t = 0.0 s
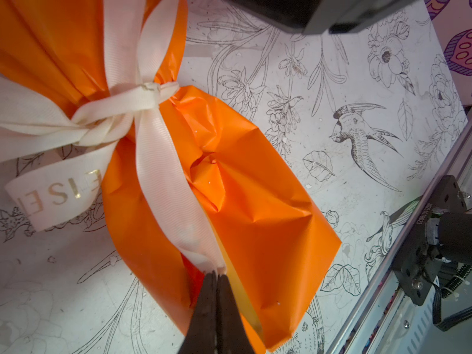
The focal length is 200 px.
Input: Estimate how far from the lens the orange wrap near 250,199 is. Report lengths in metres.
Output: 0.128 meters, roughly.
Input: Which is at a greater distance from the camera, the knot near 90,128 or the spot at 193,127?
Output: the spot at 193,127
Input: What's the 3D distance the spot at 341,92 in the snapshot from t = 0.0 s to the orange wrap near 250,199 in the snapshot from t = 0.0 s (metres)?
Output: My estimate is 0.215 meters.
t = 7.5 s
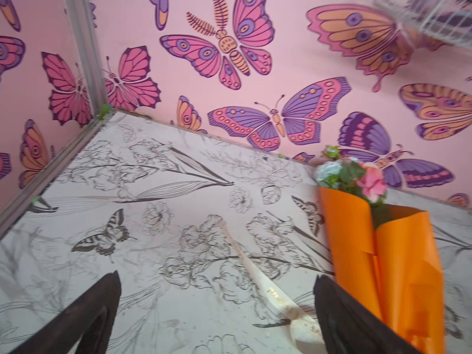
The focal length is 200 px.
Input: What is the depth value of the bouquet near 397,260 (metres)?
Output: About 0.318 meters from the camera.
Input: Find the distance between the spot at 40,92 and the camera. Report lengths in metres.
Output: 0.339 meters.
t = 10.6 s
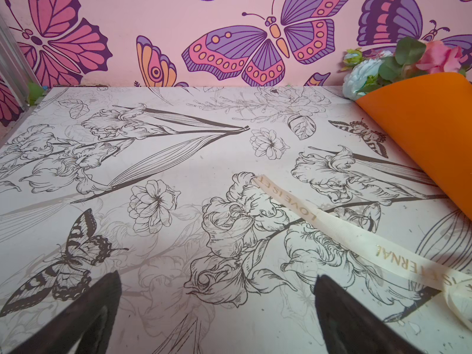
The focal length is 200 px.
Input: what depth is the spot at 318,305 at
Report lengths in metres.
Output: It's about 0.097 meters away.
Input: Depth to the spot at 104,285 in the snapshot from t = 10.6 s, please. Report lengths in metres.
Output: I'd estimate 0.080 meters.
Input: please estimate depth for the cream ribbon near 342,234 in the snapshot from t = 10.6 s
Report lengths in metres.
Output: Roughly 0.213 meters.
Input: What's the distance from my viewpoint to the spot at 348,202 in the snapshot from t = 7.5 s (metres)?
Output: I'd estimate 0.390 meters.
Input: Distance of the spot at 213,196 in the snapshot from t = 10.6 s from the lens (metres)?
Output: Maybe 0.224 meters.
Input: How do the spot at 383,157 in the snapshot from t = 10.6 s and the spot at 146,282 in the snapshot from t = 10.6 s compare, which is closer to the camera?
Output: The spot at 146,282 in the snapshot from t = 10.6 s.
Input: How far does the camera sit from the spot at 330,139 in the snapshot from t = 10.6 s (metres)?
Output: It's about 0.318 meters away.
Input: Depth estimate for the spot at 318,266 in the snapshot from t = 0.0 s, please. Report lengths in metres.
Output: Somewhere near 0.121 meters.
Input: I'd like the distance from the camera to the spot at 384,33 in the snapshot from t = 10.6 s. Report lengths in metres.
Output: 0.432 meters, roughly.
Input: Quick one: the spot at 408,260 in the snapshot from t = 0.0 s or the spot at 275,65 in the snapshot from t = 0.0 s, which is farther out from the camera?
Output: The farther one is the spot at 408,260 in the snapshot from t = 0.0 s.
